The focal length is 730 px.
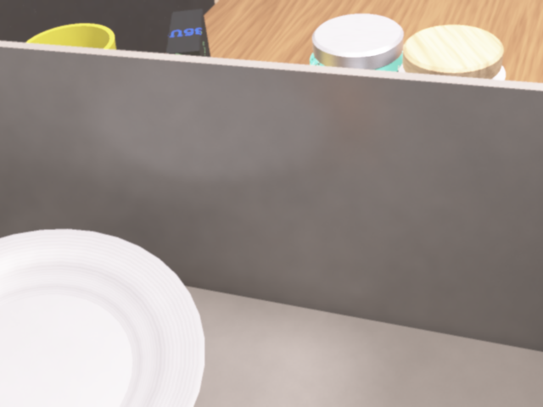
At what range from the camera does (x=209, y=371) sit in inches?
16.69

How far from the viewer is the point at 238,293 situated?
468mm

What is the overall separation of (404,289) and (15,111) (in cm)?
24.8

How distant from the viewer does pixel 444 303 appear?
0.41 m

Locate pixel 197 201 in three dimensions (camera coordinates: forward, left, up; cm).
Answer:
(42.7, 4.3, 0.1)

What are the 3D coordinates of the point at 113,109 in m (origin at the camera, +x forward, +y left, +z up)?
(0.403, 0.087, 0.052)

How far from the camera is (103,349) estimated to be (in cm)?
38.3

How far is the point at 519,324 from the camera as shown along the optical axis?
1.327 feet

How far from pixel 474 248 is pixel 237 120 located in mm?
140

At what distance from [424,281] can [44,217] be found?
249mm

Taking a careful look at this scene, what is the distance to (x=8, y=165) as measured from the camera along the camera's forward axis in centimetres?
46.3

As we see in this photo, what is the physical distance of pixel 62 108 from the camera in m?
0.42

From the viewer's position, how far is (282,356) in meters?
0.43

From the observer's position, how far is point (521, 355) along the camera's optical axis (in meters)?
0.41

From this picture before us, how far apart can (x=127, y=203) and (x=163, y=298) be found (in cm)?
7.9

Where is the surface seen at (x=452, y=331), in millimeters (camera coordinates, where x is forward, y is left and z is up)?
(425, -105, -74)

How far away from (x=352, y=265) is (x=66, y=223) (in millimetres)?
192

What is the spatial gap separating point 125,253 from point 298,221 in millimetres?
99
